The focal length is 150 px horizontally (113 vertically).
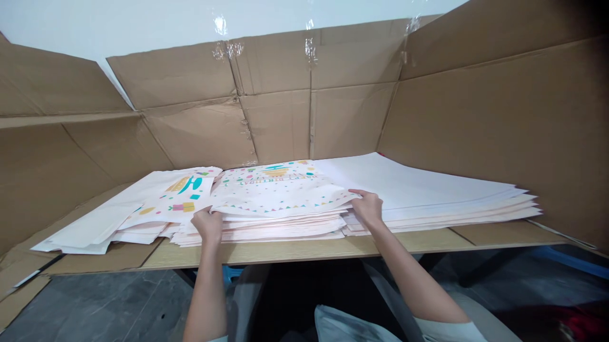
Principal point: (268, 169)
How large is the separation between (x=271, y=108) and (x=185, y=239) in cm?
67.7

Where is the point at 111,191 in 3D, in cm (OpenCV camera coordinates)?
(-57.4, 10.5, 54.3)

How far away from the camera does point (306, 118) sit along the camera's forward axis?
2.215ft

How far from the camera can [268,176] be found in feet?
2.172

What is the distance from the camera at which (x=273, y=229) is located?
0.354m

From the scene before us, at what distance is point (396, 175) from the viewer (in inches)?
20.57

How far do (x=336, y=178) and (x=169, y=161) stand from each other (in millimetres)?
806

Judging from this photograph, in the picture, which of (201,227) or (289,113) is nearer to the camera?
(201,227)

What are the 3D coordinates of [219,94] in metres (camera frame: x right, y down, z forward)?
(-0.200, -0.405, 0.605)

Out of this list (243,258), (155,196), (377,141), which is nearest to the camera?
(243,258)

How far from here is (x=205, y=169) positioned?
725 mm

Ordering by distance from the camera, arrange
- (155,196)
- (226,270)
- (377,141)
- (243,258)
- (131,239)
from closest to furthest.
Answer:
(243,258)
(131,239)
(155,196)
(377,141)
(226,270)

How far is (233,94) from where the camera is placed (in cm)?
60.5

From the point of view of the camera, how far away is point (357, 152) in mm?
764

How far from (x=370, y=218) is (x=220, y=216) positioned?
0.323 m

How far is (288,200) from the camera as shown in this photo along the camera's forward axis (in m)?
0.430

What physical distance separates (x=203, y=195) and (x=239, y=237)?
23.3 centimetres

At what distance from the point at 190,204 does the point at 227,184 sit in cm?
19.0

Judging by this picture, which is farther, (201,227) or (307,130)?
(307,130)

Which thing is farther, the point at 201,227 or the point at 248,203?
the point at 248,203

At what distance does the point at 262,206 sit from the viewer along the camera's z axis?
1.344ft

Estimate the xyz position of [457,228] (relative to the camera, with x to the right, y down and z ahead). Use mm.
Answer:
(425, 176, 333)

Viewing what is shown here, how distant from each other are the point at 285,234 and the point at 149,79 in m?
0.856
